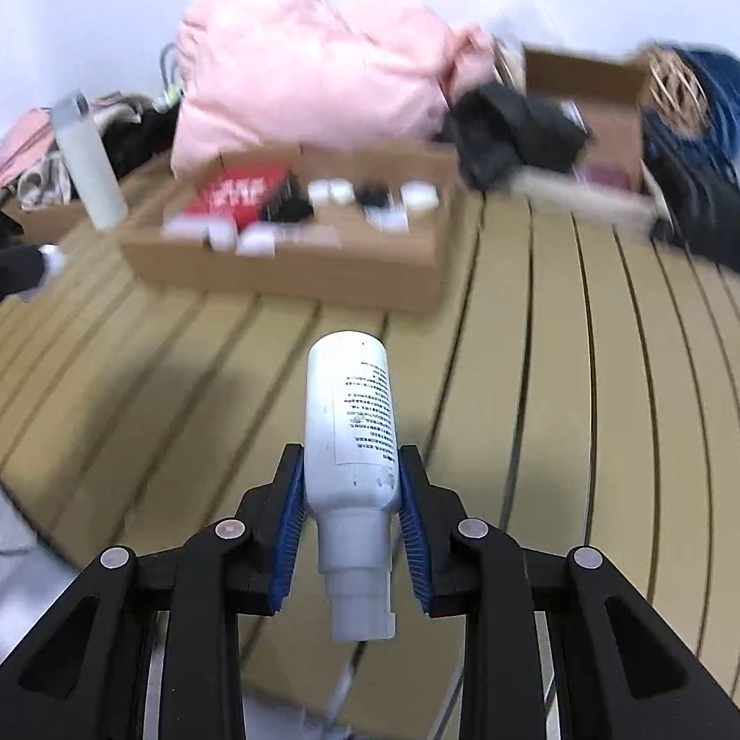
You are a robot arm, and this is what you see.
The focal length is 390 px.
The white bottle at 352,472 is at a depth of 10 centimetres.
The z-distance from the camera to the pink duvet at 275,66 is 39 centimetres.
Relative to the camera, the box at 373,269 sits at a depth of 28 centimetres.
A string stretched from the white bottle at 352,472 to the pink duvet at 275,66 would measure 51 centimetres.
